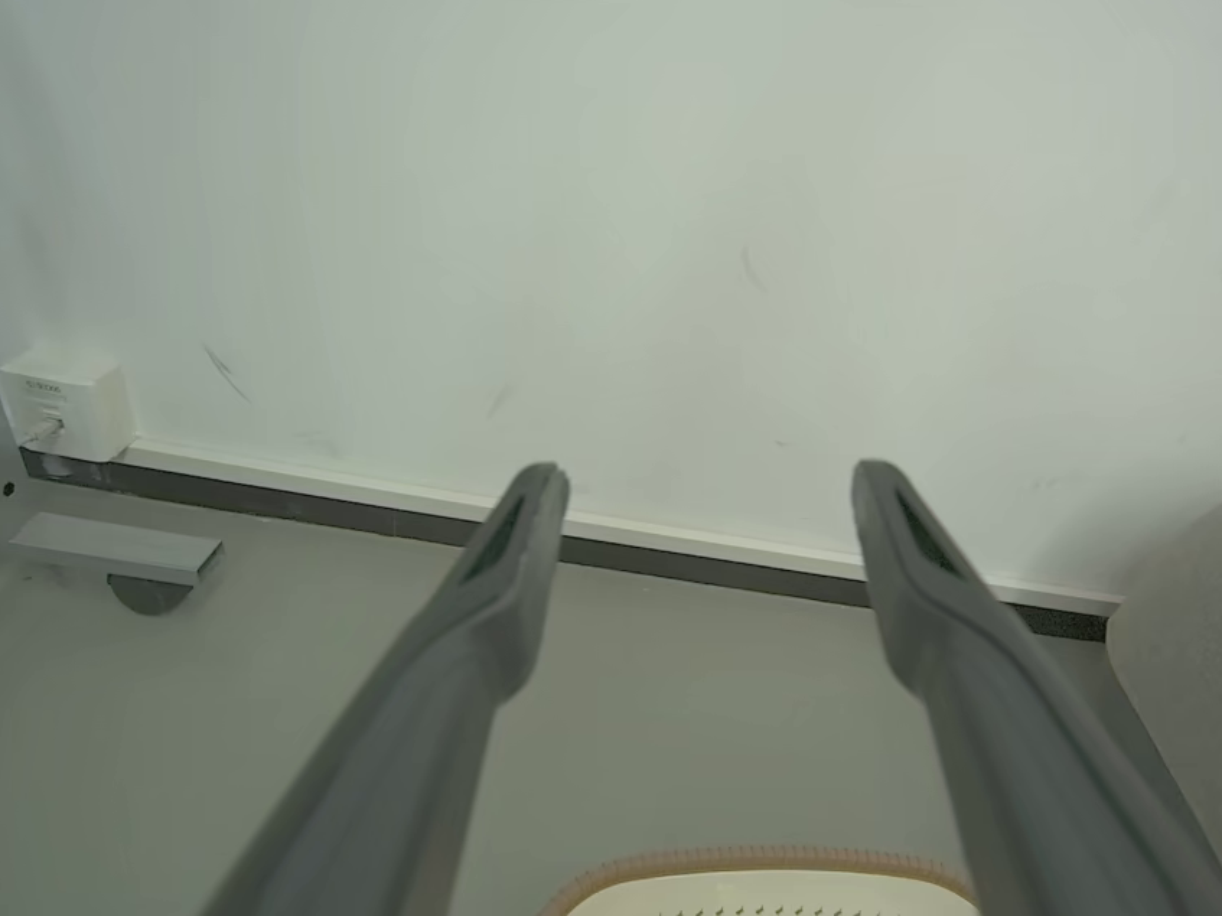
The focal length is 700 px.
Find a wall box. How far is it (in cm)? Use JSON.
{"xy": [67, 403], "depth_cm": 63.9}
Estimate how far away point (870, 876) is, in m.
0.420
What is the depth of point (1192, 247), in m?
0.595
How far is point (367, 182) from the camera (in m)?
0.579
